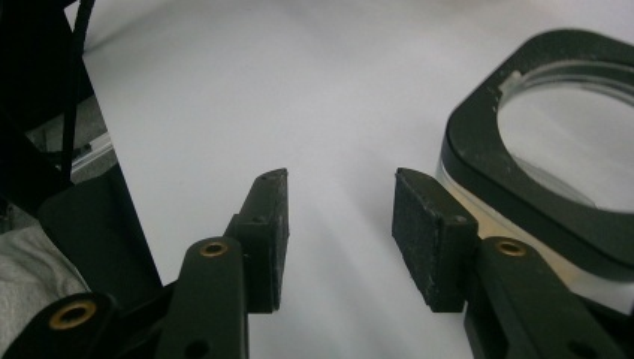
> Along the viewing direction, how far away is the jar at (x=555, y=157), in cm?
17.9 cm
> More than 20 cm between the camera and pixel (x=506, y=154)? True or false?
False
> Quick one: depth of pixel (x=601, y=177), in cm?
16.9 cm
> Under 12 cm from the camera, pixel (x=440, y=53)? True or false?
False
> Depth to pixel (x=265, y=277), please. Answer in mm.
76 mm
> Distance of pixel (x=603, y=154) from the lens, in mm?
174 mm
